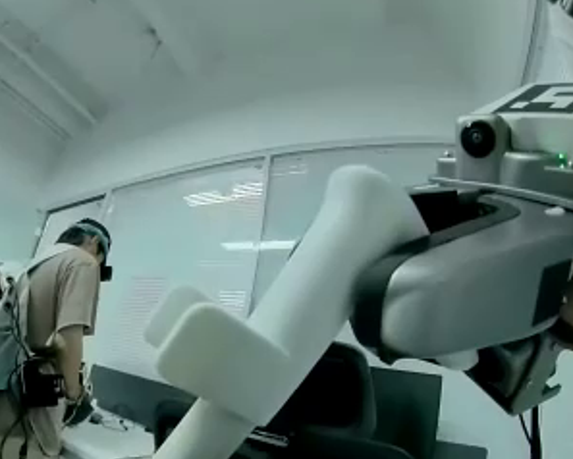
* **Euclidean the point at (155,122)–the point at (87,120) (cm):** 115
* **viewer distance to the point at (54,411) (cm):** 52
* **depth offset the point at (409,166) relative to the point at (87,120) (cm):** -121
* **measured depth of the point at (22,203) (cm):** 217
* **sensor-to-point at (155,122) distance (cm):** 241
